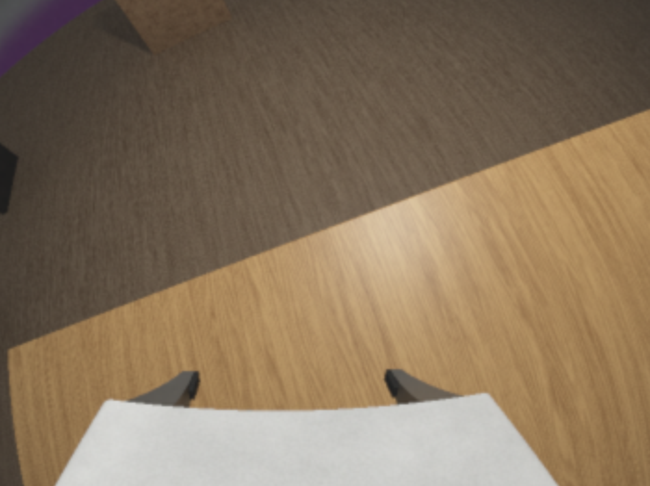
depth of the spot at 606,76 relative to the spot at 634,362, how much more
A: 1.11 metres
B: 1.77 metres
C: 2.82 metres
A: 1.11 metres
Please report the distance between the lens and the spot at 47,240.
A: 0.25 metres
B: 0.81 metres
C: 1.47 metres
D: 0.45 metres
C: 1.47 metres
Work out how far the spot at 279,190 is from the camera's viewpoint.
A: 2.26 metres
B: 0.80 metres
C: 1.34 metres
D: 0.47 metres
C: 1.34 metres
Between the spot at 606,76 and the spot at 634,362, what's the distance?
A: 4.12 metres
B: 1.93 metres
B: 1.93 metres
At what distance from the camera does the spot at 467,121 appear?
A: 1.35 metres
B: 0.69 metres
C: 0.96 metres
A: 1.35 metres
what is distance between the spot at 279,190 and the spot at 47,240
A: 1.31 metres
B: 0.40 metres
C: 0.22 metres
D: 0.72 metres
A: 1.31 metres
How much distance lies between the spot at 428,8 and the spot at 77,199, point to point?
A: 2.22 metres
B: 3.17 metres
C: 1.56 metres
A: 2.22 metres
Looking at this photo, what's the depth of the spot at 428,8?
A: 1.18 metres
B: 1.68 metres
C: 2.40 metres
B: 1.68 metres
